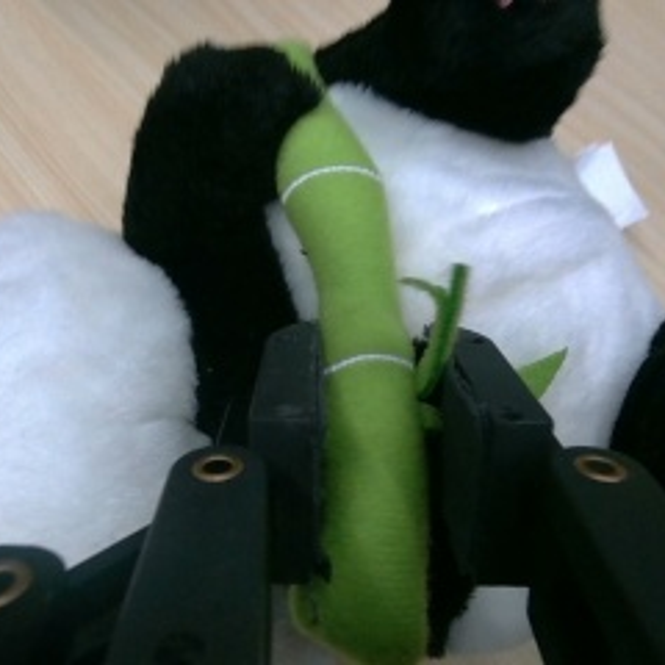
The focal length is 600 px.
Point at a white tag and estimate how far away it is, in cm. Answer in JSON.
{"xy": [610, 178], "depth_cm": 25.0}
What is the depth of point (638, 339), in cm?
12.5
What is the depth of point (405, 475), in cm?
8.5
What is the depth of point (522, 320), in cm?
10.7
